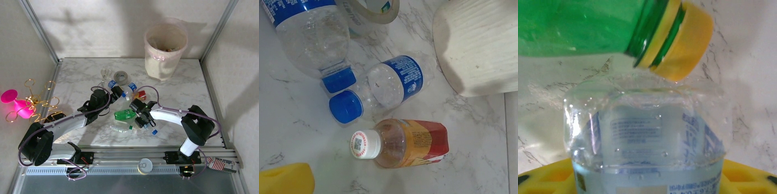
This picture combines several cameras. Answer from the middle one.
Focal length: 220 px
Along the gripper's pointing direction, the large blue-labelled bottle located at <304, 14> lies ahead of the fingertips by 11.7cm.
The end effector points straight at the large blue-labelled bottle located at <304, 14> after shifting 9.6cm to the left and 5.3cm up.
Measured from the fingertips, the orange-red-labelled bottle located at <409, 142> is 14.5cm away.
